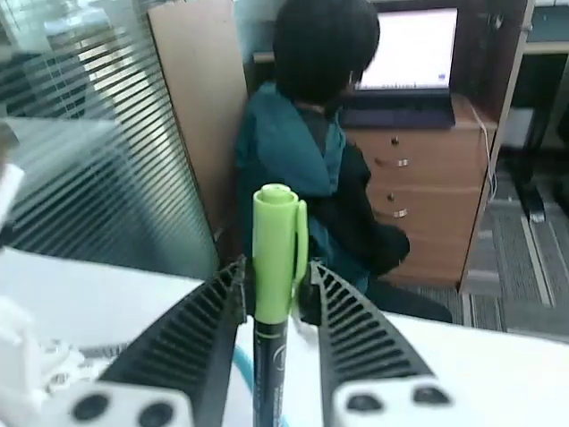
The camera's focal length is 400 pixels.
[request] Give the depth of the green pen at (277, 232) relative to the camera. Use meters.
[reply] About 0.123 meters
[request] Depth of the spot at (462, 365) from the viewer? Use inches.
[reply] About 16.1 inches
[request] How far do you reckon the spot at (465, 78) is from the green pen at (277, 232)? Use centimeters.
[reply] About 159.6 centimeters
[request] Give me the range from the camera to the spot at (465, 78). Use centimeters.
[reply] About 148.1 centimeters
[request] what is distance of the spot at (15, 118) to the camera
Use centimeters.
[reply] About 67.6 centimeters
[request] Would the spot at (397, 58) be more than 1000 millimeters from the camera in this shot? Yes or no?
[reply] Yes
